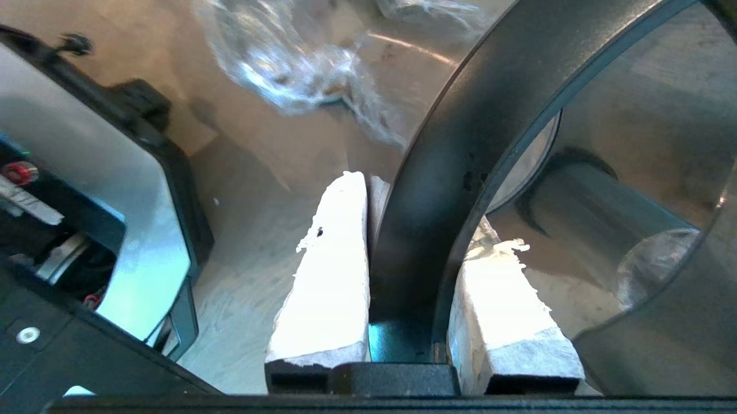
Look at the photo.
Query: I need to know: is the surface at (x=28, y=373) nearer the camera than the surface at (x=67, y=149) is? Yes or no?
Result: yes
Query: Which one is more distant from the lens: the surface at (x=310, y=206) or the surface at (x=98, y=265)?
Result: the surface at (x=310, y=206)
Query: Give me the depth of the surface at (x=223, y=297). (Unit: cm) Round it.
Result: 77 cm
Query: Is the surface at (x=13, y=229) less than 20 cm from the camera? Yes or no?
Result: no
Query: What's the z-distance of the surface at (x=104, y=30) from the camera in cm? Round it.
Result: 63 cm
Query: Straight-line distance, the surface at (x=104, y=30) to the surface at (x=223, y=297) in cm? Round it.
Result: 53 cm
